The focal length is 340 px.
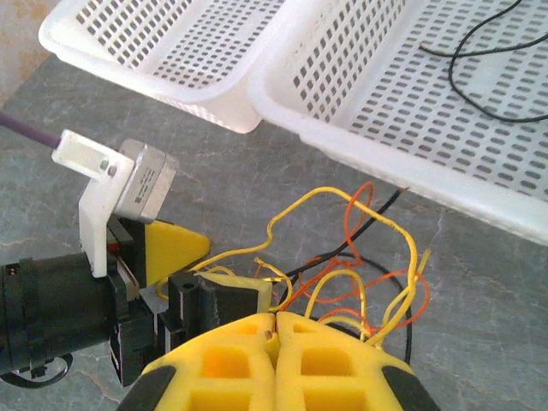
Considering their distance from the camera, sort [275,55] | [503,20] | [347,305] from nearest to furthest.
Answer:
[275,55]
[347,305]
[503,20]

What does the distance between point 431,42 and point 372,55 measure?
0.063m

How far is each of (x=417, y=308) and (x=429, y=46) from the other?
9.77 inches

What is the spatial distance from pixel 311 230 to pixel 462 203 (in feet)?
0.466

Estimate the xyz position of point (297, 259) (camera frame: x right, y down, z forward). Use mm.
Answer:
(17, 48, 280)

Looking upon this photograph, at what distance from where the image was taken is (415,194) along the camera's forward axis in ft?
0.906

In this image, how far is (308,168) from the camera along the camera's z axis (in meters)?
0.313

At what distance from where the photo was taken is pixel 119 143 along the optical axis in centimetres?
39.4

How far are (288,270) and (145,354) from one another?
0.422ft

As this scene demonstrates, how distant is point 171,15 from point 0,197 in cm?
31.4

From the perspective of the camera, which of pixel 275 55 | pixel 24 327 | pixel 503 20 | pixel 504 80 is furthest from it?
pixel 503 20

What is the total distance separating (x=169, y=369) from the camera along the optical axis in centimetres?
6.2

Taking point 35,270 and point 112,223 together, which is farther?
point 112,223

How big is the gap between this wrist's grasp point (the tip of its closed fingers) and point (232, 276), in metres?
0.115

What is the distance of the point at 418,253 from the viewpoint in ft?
0.840

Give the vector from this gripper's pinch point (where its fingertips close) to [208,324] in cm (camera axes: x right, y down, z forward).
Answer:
(-3.7, 2.9, 8.2)

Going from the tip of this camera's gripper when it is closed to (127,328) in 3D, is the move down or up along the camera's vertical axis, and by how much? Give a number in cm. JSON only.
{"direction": "down", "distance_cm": 3.0}

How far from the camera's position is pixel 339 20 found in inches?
10.55

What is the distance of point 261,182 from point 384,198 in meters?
0.113

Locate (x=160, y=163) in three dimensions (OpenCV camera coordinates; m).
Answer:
(-0.065, -0.022, 0.186)

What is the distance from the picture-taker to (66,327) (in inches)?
6.90

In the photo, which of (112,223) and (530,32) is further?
(530,32)

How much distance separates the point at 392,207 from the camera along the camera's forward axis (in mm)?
277

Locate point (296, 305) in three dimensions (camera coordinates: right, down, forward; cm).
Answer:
(1.5, 8.1, 26.5)

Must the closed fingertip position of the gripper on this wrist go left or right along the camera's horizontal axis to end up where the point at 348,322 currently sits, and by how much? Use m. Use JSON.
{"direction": "right", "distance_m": 0.053}

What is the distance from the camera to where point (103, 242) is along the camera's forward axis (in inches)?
7.14
